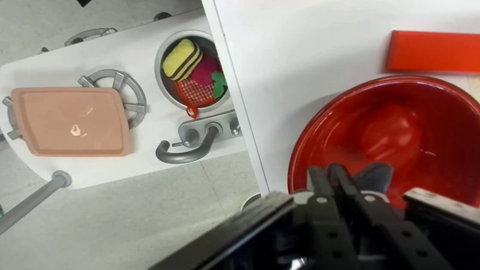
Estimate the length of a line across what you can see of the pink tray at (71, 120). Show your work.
Physical size ≈ 14.8 cm
Edge pixels: (70, 87), (70, 156)
Apparent size = 156 − 87 = 69 px
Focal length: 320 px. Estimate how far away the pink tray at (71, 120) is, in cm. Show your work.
Distance from the camera = focal length × physical size ÷ apparent size = 320 × 14.8 ÷ 69 = 68.6 cm
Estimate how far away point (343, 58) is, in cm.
25.7
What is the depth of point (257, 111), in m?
0.276
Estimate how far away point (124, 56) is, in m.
0.619
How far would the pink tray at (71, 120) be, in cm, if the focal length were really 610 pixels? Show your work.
Distance from the camera = focal length × physical size ÷ apparent size = 610 × 14.8 ÷ 69 = 130.8 cm
